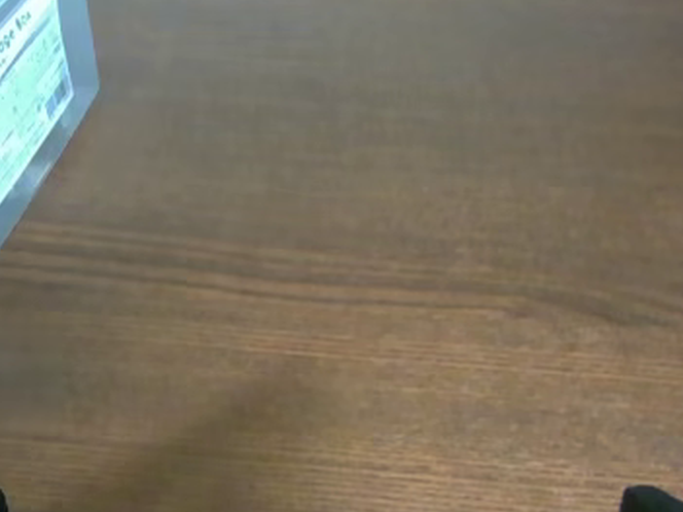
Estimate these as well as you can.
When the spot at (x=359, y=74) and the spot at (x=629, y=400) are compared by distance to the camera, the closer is the spot at (x=629, y=400).
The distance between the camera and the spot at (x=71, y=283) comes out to 26.1 cm.
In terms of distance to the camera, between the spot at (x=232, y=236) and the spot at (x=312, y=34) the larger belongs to the spot at (x=312, y=34).
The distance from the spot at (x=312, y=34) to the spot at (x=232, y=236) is 18.3 cm.
